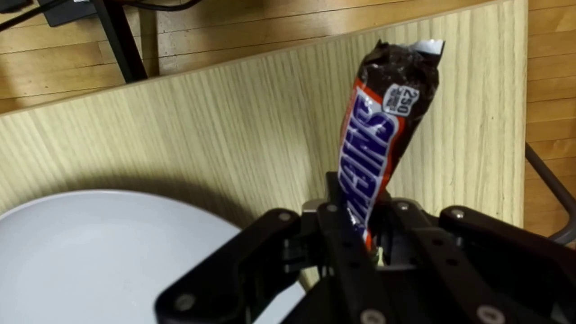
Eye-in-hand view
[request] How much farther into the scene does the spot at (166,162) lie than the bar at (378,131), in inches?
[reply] approx. 3.4in
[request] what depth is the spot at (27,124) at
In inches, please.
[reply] approx. 7.7in
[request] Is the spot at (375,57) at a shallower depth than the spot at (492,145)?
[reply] yep
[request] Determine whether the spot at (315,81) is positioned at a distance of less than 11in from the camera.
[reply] yep
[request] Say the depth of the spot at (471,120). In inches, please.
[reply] approx. 7.4in
